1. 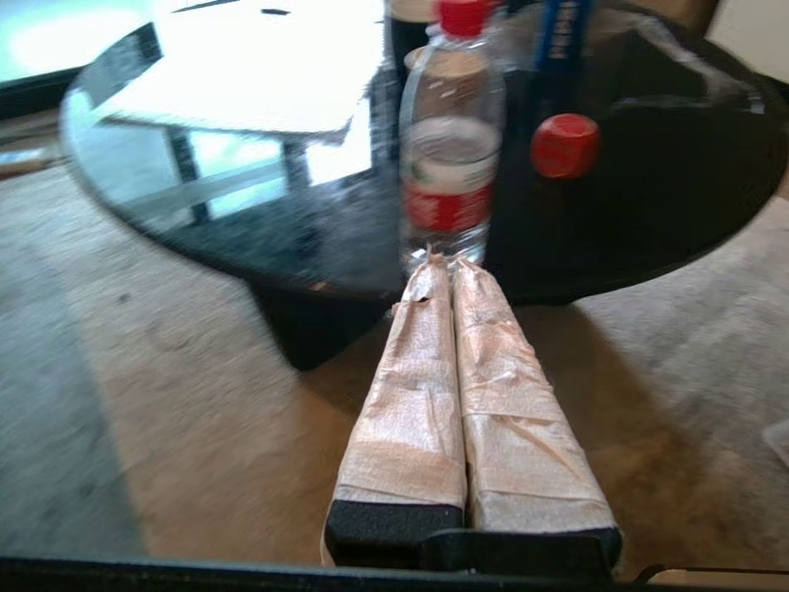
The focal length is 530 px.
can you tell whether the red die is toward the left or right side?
Right
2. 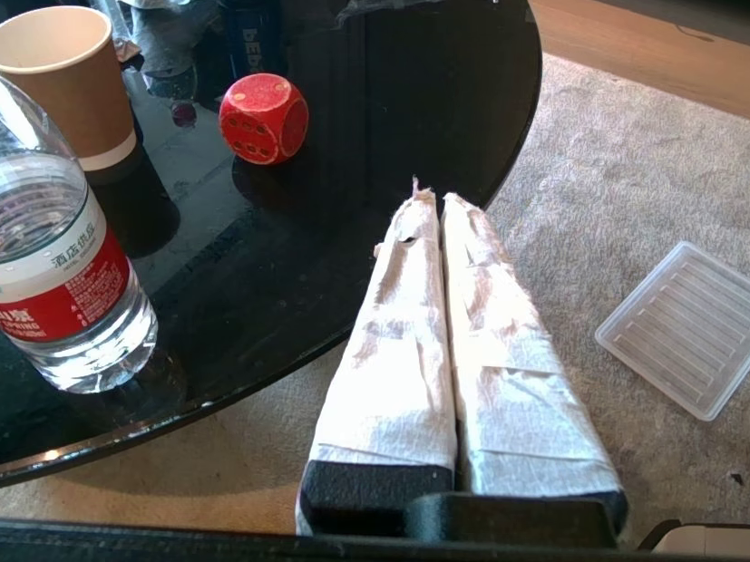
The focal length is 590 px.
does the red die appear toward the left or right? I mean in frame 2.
Left
